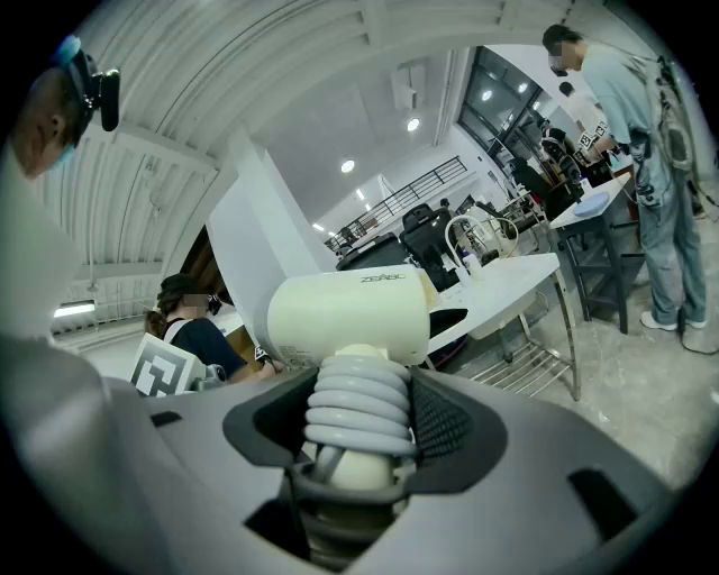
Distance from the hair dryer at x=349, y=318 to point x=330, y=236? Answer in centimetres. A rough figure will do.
716 cm.
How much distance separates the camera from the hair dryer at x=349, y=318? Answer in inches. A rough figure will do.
4 in.
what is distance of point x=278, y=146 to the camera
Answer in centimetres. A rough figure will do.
374 cm.
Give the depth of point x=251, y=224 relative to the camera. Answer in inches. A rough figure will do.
53 in.
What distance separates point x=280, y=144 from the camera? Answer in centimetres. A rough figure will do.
371 cm.
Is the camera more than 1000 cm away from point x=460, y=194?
No.
